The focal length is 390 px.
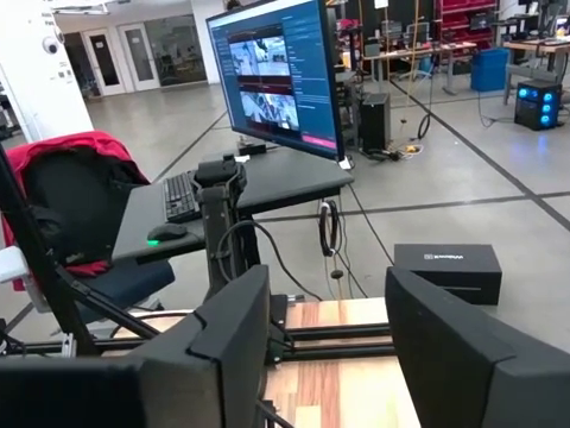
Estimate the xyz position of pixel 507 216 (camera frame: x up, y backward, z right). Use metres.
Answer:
(-0.022, -2.787, 1.636)

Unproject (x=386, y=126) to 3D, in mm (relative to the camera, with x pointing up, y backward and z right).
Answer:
(945, -4150, 1101)

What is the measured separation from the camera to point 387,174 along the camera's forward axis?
375.0 cm

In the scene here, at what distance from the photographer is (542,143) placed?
3921 millimetres

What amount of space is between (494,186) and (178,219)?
9.600 ft

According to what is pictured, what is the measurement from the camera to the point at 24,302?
2591 millimetres

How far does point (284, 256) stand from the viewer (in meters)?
2.69

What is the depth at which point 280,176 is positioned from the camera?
1333mm

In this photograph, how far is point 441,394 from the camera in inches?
2.89

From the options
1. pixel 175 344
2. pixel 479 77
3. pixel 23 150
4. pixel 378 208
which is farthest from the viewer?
pixel 479 77

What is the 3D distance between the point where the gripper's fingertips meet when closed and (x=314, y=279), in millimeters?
2325

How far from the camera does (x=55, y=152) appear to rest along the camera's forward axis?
5.581 ft

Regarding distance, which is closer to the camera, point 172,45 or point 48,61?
point 48,61

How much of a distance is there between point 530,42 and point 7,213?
574.8 cm

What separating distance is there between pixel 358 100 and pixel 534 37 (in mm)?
2709

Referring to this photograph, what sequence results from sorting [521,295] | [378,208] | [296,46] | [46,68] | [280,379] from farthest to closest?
[46,68] > [378,208] > [521,295] > [296,46] > [280,379]

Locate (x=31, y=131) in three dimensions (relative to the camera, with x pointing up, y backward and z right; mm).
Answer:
(815, -3814, -2501)

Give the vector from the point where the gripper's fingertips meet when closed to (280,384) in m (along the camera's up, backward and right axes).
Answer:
(-0.309, -0.629, -0.020)

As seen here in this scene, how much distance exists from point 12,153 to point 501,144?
4.24m

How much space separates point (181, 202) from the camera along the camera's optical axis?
4.457ft

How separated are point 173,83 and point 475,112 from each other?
4579mm

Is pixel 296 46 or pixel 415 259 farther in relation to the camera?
pixel 415 259

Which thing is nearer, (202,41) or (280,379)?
(280,379)

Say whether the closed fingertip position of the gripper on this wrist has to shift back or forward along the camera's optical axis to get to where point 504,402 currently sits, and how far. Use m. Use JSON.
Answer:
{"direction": "back", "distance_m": 0.054}

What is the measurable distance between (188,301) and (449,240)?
1779mm

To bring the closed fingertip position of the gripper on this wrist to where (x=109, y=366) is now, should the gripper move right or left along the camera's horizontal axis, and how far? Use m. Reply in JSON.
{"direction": "left", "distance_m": 0.028}

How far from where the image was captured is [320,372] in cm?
74.7
